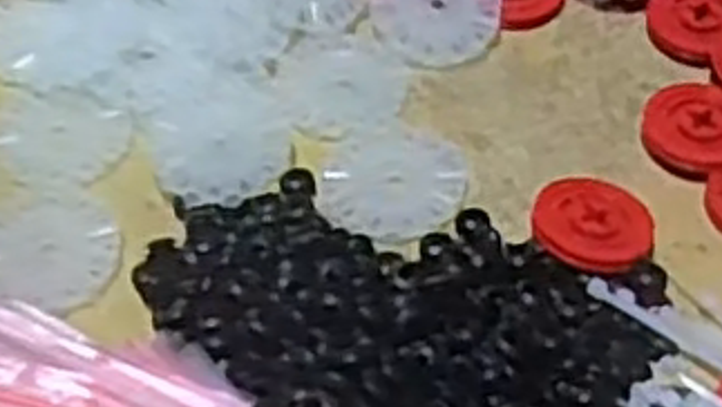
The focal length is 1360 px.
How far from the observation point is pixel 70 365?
1.065 ft

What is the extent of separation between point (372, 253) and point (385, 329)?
0.093 ft

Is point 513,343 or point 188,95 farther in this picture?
point 188,95

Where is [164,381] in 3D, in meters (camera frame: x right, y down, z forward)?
(-0.046, 0.041, 0.319)

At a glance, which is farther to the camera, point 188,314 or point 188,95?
point 188,95

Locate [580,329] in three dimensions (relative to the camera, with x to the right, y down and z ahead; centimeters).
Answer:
(5.5, 3.1, 33.7)

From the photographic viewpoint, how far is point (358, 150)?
0.39 meters

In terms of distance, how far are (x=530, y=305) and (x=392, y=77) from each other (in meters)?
0.10

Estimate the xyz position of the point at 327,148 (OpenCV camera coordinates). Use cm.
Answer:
(-0.9, -1.6, 38.7)

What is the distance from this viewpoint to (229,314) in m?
0.34

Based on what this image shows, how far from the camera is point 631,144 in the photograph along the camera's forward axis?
38.7 cm

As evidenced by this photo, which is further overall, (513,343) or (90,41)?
(90,41)

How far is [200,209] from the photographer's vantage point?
0.37 meters

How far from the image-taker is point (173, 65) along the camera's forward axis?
1.306 feet

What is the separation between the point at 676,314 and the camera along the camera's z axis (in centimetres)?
34.4

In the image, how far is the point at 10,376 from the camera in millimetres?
322

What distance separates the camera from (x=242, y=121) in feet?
1.27

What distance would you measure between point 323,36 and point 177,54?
0.04 m

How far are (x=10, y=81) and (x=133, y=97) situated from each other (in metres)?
0.04

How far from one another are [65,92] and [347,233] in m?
0.10

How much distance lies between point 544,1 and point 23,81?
160 mm
